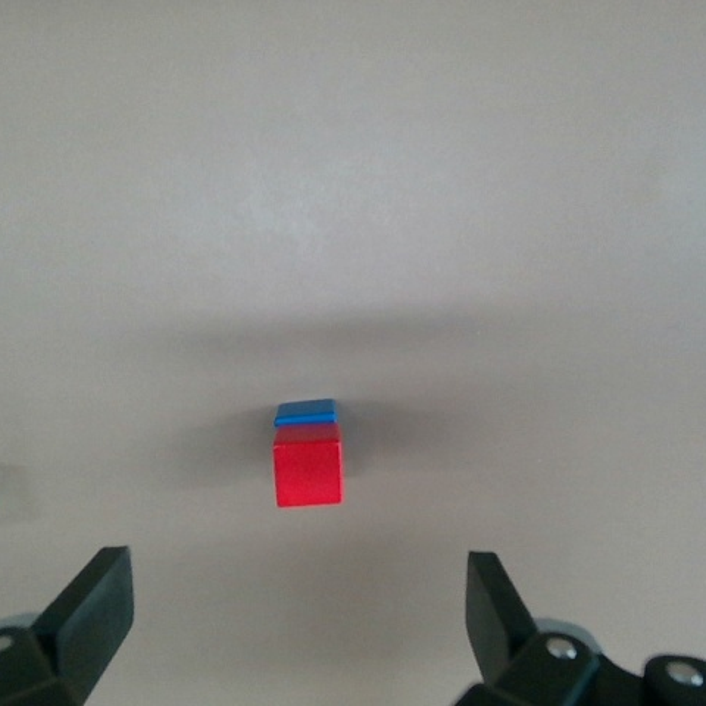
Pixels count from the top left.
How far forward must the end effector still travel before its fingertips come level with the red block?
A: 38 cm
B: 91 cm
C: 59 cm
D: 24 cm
D: 24 cm

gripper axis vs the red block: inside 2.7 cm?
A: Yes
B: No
B: No

